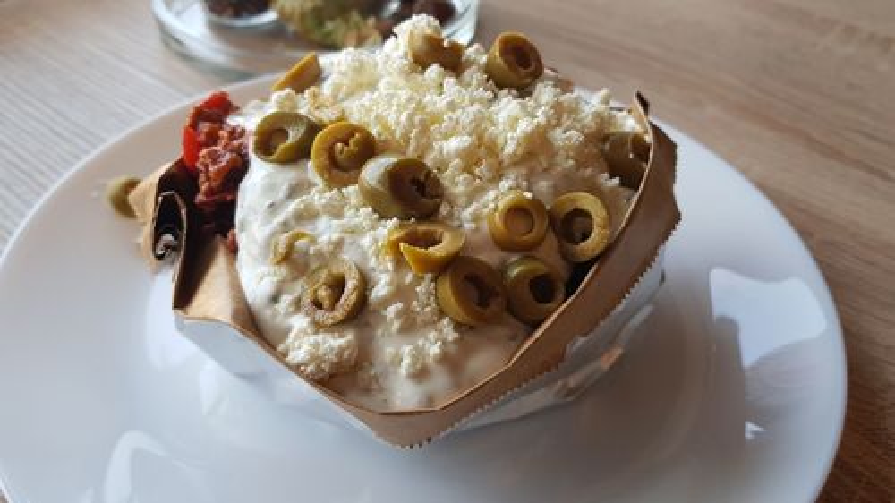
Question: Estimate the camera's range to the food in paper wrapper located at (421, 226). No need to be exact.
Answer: The food in paper wrapper located at (421, 226) sits about 36 cm away.

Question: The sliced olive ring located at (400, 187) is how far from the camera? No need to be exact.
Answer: 36 cm, roughly.

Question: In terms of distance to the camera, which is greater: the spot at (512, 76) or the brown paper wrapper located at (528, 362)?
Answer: It would be the spot at (512, 76).

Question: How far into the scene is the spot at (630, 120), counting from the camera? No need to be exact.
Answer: Close to 40 cm.

